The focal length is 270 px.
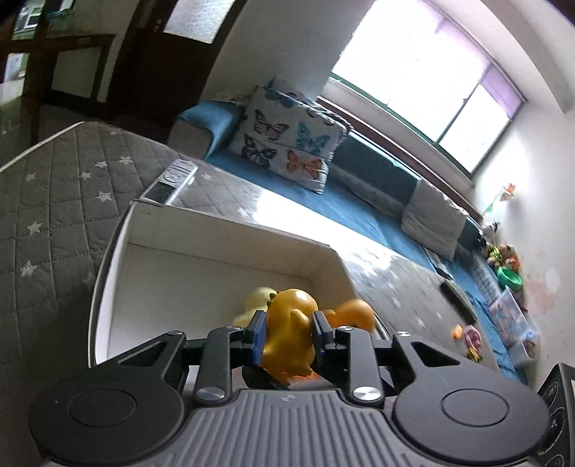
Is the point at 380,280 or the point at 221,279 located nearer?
the point at 221,279

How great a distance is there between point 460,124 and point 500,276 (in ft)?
5.434

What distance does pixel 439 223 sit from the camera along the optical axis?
1.818m

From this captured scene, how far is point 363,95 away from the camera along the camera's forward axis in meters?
2.100

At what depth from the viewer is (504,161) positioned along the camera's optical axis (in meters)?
2.112

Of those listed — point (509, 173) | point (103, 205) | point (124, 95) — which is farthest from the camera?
point (509, 173)

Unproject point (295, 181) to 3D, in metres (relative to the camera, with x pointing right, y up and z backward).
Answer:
(0.029, 0.363, -1.340)

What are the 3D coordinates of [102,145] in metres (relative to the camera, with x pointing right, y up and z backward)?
(-0.314, 0.181, -0.340)

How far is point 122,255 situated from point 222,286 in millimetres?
115

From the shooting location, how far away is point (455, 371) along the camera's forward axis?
0.062 meters

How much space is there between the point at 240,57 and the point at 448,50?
202.9 cm

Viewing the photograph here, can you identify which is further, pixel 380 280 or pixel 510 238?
pixel 510 238

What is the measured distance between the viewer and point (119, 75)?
4.968 ft

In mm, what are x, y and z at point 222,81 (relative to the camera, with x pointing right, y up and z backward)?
(-483, 1229, -1590)

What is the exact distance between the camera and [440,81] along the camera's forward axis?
6.418 feet

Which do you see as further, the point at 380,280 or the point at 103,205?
the point at 380,280

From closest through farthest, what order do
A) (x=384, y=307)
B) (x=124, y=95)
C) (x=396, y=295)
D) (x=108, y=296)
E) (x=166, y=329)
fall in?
(x=108, y=296)
(x=166, y=329)
(x=384, y=307)
(x=396, y=295)
(x=124, y=95)

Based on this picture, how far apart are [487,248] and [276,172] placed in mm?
2034

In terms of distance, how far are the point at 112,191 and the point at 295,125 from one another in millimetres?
1138

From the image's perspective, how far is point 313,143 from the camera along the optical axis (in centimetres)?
129.0

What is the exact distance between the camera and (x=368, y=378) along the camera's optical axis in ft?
0.224

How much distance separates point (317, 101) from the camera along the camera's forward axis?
147.5 centimetres

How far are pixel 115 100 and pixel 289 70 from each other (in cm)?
152.8
